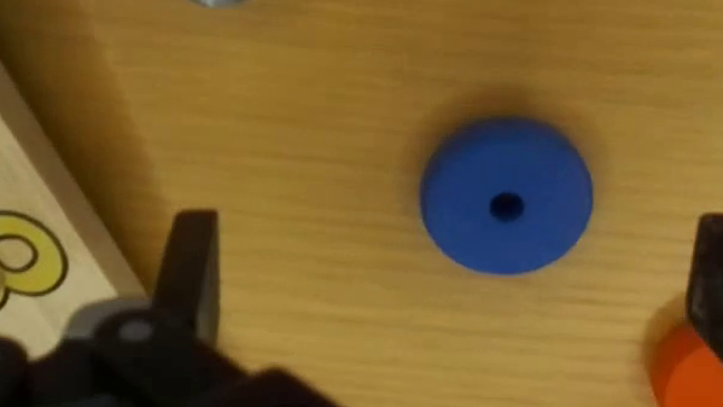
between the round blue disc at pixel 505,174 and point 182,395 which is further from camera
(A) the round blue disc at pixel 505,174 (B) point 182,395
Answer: A
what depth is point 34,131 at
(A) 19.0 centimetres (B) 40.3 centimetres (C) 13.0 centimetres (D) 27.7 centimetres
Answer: A
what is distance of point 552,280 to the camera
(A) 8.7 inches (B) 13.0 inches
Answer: A
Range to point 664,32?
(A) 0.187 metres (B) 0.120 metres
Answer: A
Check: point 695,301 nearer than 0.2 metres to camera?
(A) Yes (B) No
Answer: A
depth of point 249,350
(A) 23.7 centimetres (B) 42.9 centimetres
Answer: A
